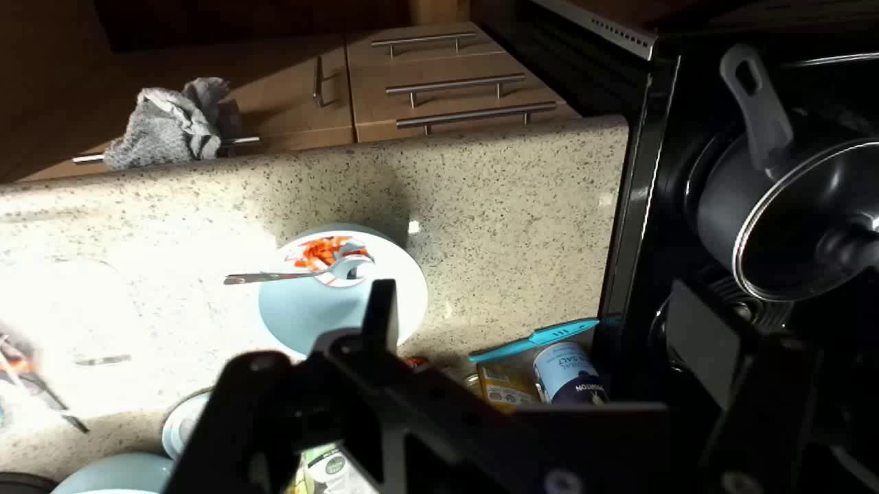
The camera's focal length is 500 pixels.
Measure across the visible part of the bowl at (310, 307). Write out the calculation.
True size: about 17.9 cm
Edge pixels: (258, 299), (423, 276)
Apparent size = sqrt((423 - 258)^2 + (299 - 276)^2) = 167 px
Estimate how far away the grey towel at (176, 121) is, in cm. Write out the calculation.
True size: about 13.9 cm
Edge pixels: (126, 127), (239, 114)
Apparent size = sqrt((239 - 126)^2 + (127 - 114)^2) = 114 px
Distance from the camera = focal length * true size / apparent size = 500 * 13.9 / 114 = 61.0 cm
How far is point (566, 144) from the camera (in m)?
0.569
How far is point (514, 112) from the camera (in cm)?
62.3
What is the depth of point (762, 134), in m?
0.492
